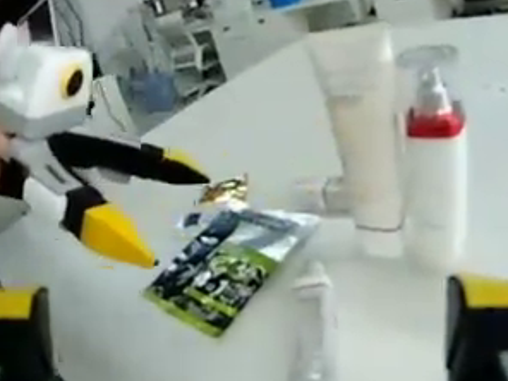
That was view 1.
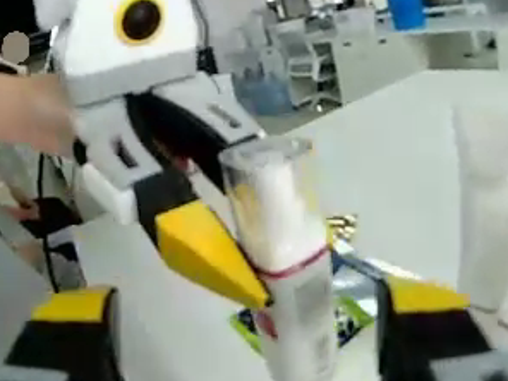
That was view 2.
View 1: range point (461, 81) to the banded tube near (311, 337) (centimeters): 51.5
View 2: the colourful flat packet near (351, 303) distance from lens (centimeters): 32.5
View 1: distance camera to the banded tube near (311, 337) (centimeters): 22.0
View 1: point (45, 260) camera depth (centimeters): 44.6
